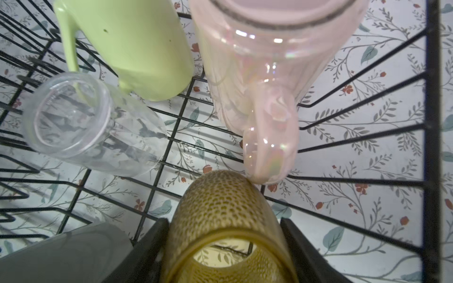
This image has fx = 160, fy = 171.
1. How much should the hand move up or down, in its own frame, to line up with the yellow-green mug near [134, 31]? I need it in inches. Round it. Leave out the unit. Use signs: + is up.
4
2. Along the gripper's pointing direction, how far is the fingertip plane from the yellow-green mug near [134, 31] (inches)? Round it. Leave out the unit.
3
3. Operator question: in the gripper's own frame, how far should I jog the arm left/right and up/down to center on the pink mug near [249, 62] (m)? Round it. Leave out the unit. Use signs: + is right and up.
0.01, 0.08
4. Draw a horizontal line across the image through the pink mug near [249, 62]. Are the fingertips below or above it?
below
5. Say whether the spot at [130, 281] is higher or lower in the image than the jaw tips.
lower
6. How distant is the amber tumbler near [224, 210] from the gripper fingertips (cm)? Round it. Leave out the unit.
3
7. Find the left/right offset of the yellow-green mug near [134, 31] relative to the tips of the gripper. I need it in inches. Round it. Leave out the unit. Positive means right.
-3
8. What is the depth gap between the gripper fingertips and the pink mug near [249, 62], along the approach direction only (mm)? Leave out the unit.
15
